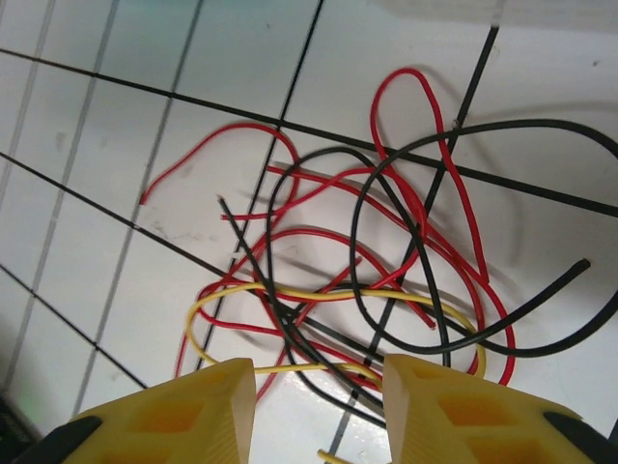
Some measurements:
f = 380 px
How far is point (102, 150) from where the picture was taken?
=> About 30.9cm from the camera.
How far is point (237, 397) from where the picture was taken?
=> About 7.6cm from the camera.
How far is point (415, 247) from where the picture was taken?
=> About 18.1cm from the camera.
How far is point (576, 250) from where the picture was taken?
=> About 15.7cm from the camera.
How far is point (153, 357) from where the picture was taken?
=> About 26.6cm from the camera.
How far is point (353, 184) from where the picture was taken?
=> About 20.4cm from the camera.
